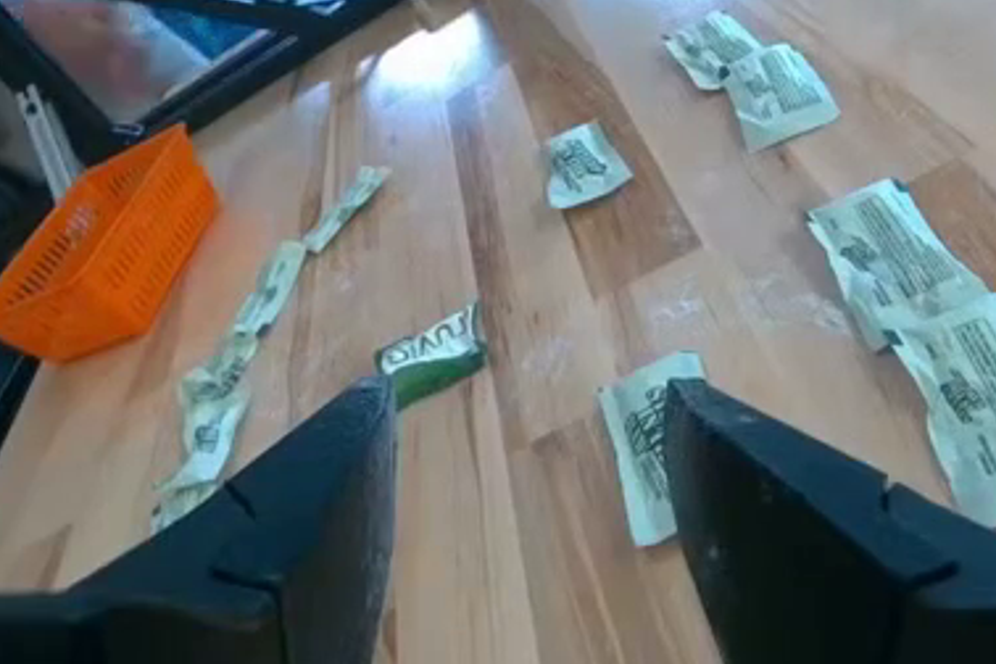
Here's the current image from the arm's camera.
The pale green-and-white packet at (899, 272) and the orange bin at (72, 299) are 41.2 cm apart.
For the orange bin versus the pale green-and-white packet at (899, 272), closer to the camera is the pale green-and-white packet.
Side to side, the width of the pale green-and-white packet at (899, 272) is about 3.1 cm.
The estimated depth of the green packet at (430, 357) from the camera is 33.1 cm.
